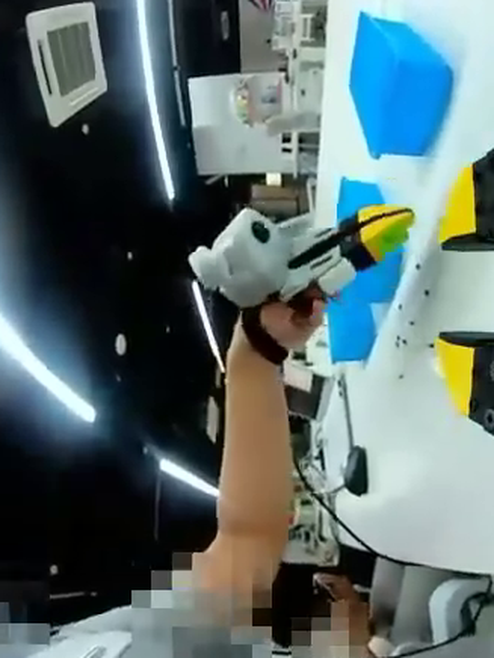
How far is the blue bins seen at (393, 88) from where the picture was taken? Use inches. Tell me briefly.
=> It's roughly 7.2 in from the lens.
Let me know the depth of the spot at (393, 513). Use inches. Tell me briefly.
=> Depth: 13.9 in.
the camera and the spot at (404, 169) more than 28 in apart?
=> no
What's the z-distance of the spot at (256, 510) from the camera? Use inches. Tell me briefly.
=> Roughly 11.8 in from the viewpoint.
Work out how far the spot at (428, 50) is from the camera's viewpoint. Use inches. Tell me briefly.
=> The depth is 6.5 in.
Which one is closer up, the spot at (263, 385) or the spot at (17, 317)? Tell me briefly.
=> The spot at (263, 385), I think.
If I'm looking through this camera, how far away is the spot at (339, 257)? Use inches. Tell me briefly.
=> The depth is 10.1 in.
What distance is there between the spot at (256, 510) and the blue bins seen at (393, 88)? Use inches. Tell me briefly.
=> Around 16.5 in.
